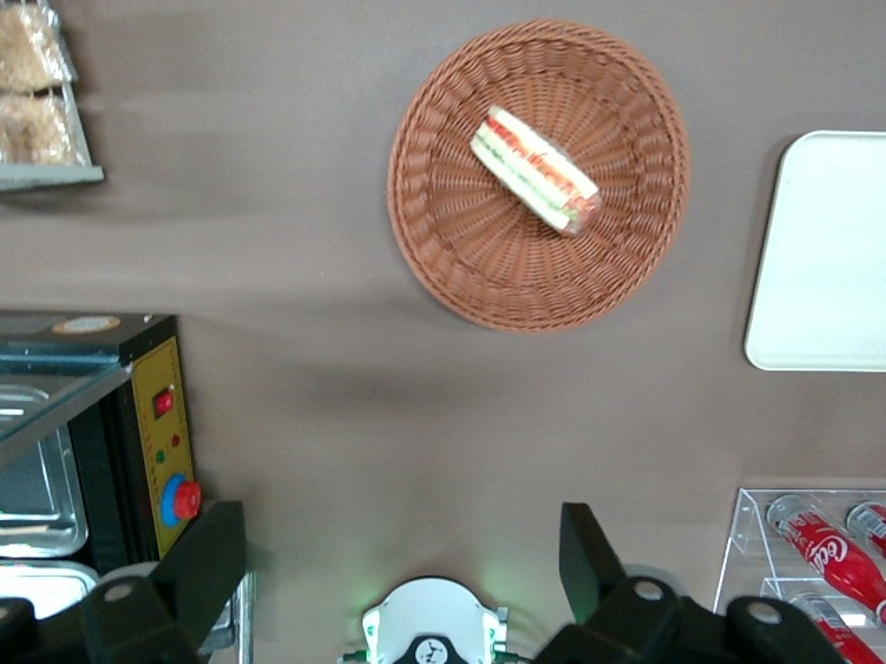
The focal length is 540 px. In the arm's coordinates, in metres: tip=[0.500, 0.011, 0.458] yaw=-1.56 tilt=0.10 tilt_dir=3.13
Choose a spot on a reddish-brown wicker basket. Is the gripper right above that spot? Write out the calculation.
Reddish-brown wicker basket: at (475, 245)
Where the gripper would land: (433, 284)
Gap right in the picture ~ 0.044 m
Gap up in the picture ~ 0.037 m
Picture right, in the arm's axes = (cos(yaw), sin(yaw)) = (cos(-1.56), sin(-1.56)) = (0.011, -1.000)
Picture up, in the arm's axes = (-sin(yaw), cos(yaw)) = (1.000, 0.011)
Move = gap right * picture right + gap up * picture up = 0.044 * (0.011, -1.000) + 0.037 * (1.000, 0.011) = (0.037, -0.044) m
Target = tip + move = (0.500, 0.011) + (0.037, -0.044) = (0.537, -0.033) m
Distance to move = sqrt(0.037**2 + (-0.044)**2) = 0.057 m
Lined up (within 0.02 m)? 0.057 >= 0.02, so no
